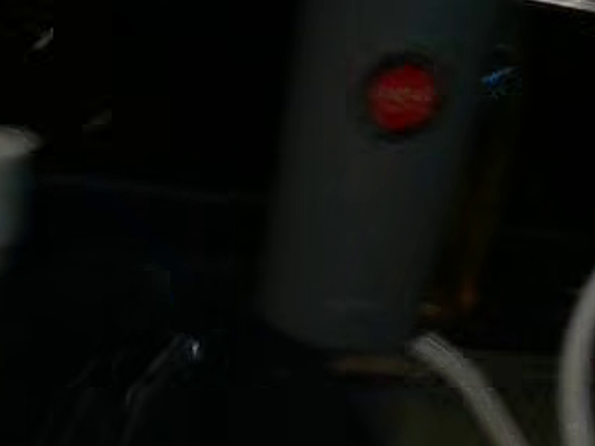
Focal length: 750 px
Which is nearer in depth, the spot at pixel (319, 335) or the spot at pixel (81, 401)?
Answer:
the spot at pixel (81, 401)
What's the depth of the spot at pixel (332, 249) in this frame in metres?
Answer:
0.442 m
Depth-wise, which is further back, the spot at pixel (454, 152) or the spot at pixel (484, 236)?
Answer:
the spot at pixel (484, 236)
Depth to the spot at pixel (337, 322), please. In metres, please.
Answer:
0.451 m
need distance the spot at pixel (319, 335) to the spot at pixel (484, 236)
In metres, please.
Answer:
0.147 m
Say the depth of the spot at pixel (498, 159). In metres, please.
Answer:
0.507 m
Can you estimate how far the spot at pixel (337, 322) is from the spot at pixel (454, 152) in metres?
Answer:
0.123 m
